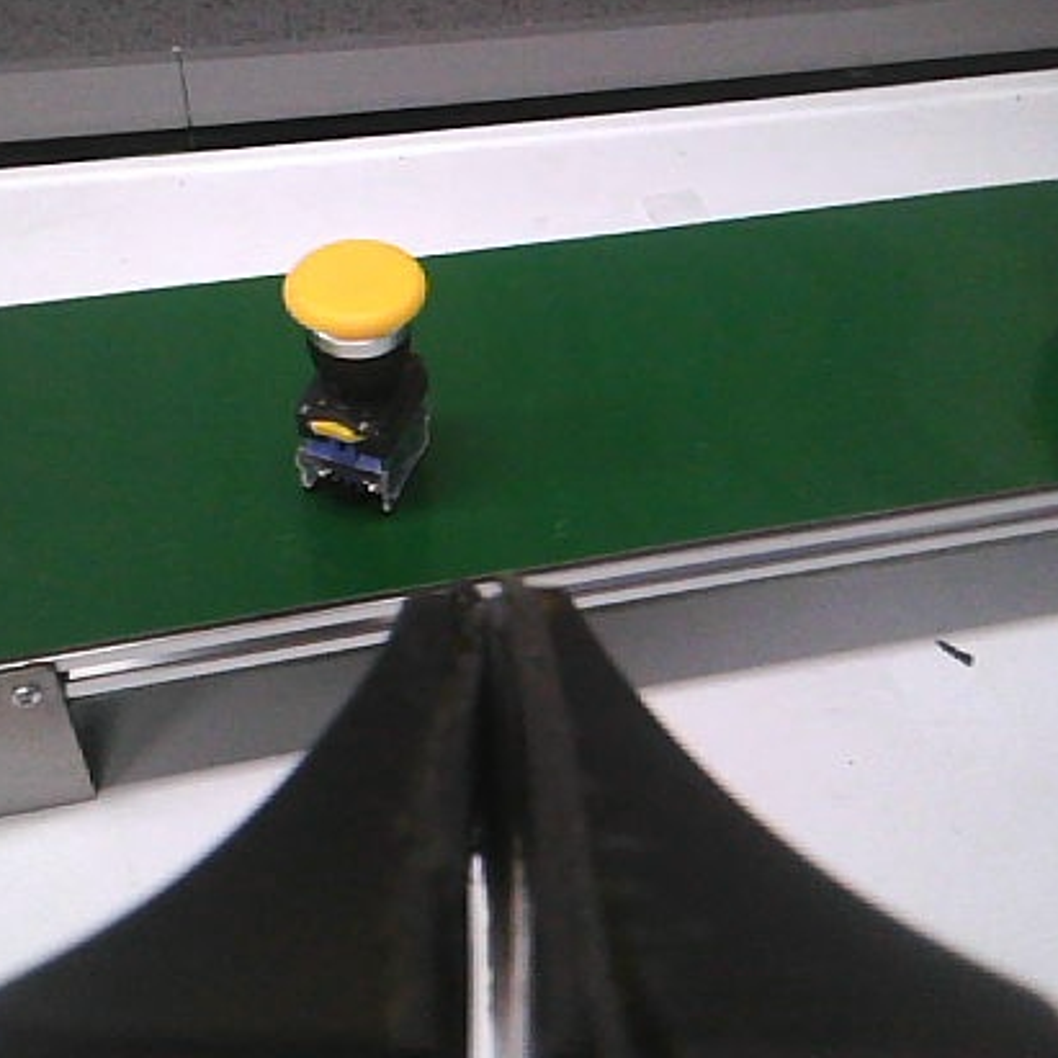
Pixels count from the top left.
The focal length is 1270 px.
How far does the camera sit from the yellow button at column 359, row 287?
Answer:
33.9 cm
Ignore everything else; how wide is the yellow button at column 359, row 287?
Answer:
3.8 cm
